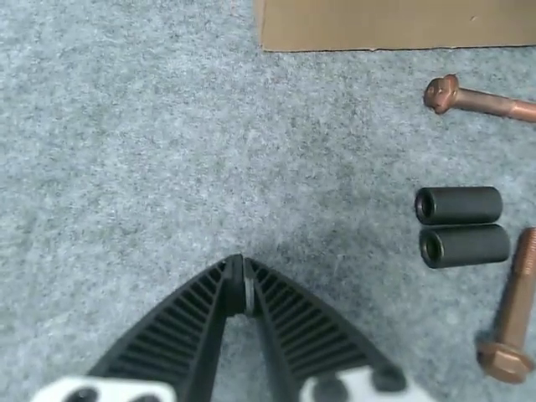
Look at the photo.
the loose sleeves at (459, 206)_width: 0.017 m
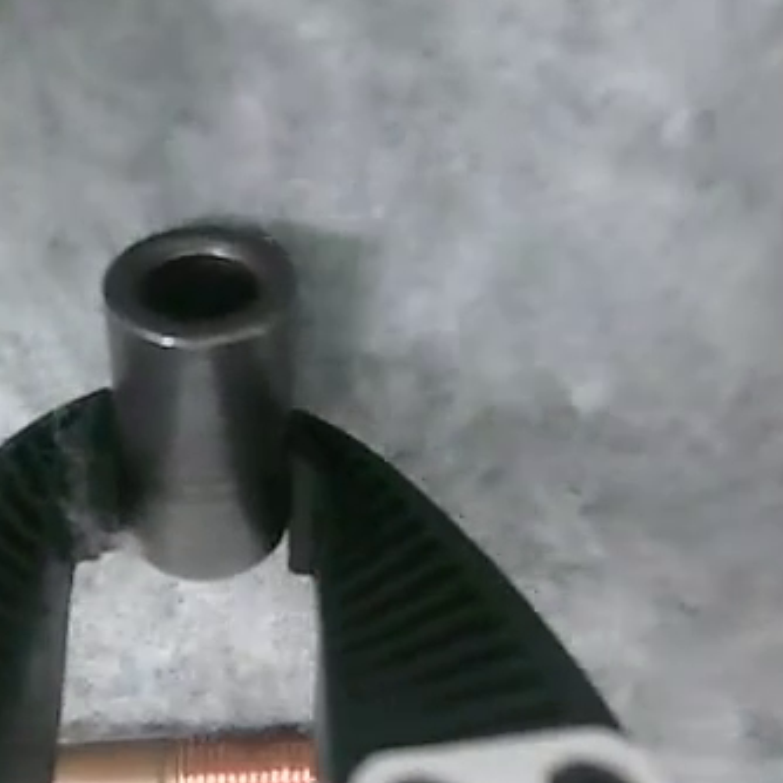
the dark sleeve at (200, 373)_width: 0.018 m
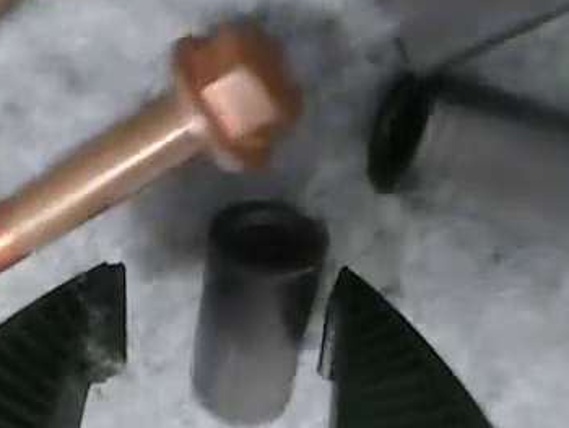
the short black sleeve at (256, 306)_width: 0.018 m
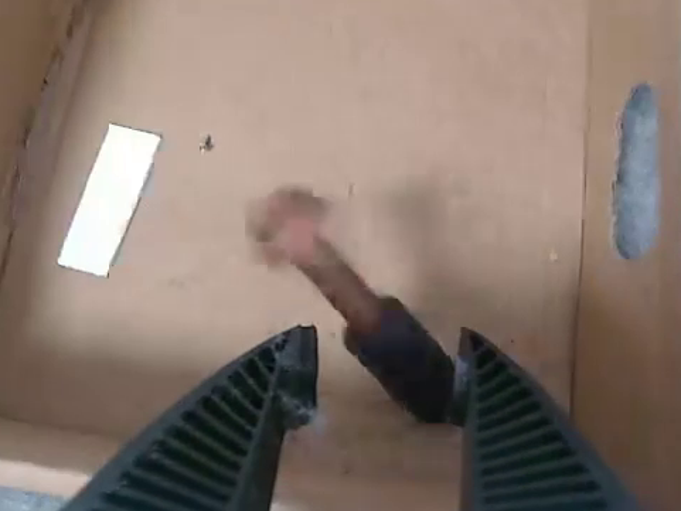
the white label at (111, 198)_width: 0.019 m
